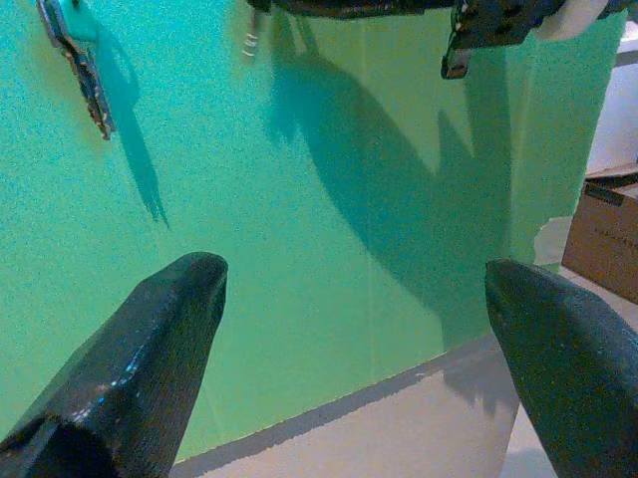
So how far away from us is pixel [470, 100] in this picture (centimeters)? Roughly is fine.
25 cm

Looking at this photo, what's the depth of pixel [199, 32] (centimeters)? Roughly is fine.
18 cm

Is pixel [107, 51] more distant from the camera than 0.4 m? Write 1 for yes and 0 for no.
0

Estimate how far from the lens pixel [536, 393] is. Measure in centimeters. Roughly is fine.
8 cm

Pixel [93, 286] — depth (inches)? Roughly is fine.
8 in

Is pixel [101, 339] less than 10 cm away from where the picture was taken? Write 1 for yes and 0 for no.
1

